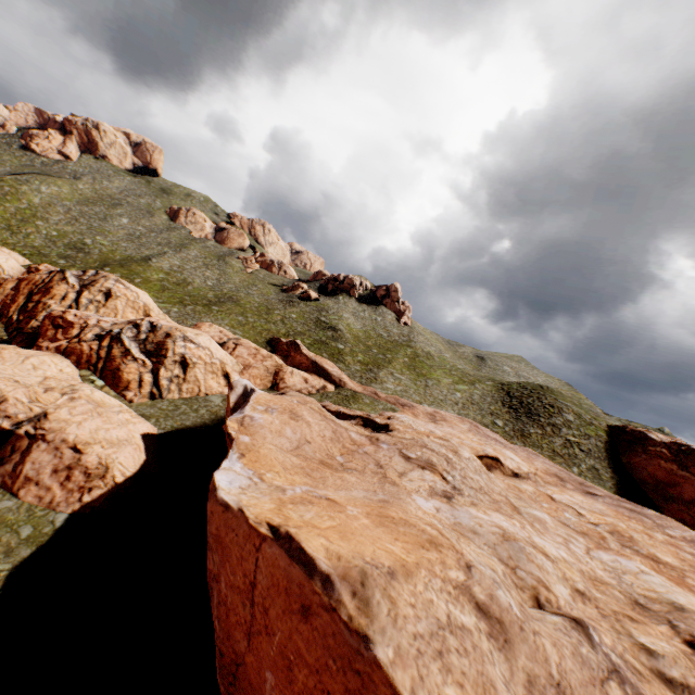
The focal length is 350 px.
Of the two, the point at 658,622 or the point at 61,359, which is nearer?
the point at 658,622

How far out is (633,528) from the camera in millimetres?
25750

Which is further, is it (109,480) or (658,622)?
(109,480)

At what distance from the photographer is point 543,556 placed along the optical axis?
1698 centimetres

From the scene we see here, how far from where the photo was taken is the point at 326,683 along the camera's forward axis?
828 centimetres

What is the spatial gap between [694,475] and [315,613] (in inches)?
1901

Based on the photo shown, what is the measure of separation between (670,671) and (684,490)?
34.8 metres

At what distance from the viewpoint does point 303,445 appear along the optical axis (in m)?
22.2

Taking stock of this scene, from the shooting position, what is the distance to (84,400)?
84.1ft

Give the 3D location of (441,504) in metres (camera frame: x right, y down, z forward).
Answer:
(5.03, 8.40, 18.59)

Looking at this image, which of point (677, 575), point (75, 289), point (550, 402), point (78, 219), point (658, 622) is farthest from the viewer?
point (78, 219)

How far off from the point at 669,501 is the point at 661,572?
23751mm

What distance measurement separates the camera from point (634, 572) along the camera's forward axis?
19891mm

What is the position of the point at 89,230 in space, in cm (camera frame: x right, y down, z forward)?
(-5552, -2513, 7481)

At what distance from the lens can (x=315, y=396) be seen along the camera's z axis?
40969mm

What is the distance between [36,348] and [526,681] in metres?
42.3

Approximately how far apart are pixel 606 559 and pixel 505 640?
15320mm

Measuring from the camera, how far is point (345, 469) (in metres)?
20.7

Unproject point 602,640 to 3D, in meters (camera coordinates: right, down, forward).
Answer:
(9.41, 10.81, 12.84)

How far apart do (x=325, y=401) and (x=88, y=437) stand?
22.5m

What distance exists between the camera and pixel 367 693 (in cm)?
761

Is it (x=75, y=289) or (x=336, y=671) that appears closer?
(x=336, y=671)

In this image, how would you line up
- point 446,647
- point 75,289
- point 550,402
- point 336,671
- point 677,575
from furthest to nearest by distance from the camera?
1. point 550,402
2. point 75,289
3. point 677,575
4. point 446,647
5. point 336,671
